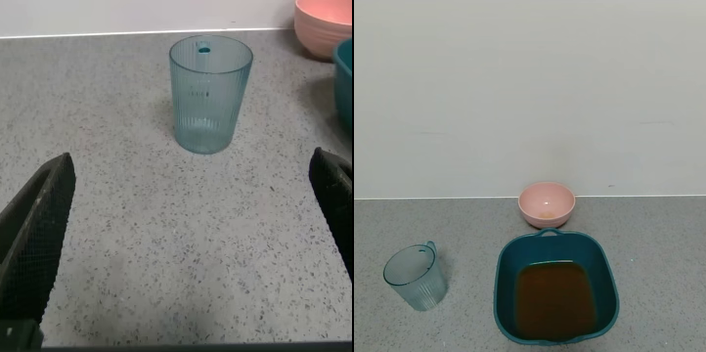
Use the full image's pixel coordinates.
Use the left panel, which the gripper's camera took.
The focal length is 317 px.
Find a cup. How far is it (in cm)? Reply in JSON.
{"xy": [209, 94], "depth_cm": 30.7}
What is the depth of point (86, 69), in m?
0.516
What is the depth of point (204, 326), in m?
0.238
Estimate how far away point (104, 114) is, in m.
0.428
